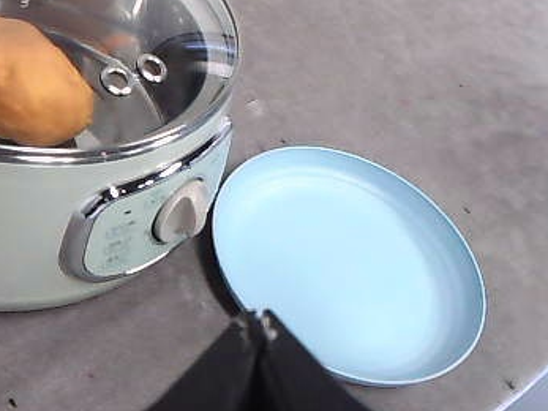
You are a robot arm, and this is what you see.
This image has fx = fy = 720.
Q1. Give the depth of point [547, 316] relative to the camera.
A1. 54.8 cm

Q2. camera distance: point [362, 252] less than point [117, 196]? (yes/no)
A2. No

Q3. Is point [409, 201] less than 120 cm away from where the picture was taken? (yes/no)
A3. Yes

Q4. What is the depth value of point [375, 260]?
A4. 51.8 cm

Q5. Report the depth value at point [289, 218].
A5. 51.8 cm

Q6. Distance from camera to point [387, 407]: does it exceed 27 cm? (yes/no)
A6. Yes

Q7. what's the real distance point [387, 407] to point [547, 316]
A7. 17.3 cm

